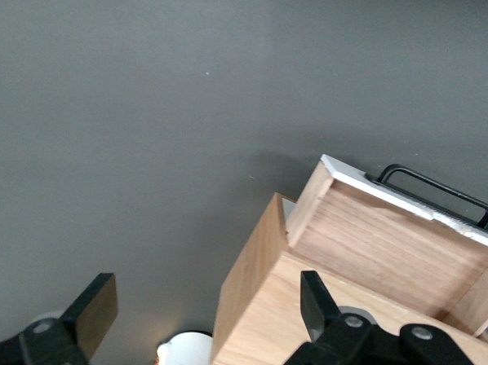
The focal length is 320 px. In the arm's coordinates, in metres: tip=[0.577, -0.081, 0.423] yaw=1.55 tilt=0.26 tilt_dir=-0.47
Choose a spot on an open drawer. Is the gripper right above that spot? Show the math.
Open drawer: at (390, 243)
Going straight down, the gripper lands at: (250, 132)
Offset right in the image: about 0.220 m
Offset up in the image: about -0.148 m
Image right, in the arm's axes = (cos(yaw), sin(yaw)) = (cos(1.55), sin(1.55)) = (0.021, 1.000)
Image up, in the arm's axes = (-sin(yaw), cos(yaw)) = (-1.000, 0.021)
Move = offset right * image right + offset up * image up = 0.220 * (0.021, 1.000) + (-0.148) * (-1.000, 0.021) = (0.153, 0.217) m
Target = tip + move = (0.577, -0.081) + (0.153, 0.217) = (0.730, 0.136) m
Distance to move = sqrt(0.153^2 + 0.217^2) = 0.266 m
Lined up (within 0.02 m)? 0.266 >= 0.02, so no
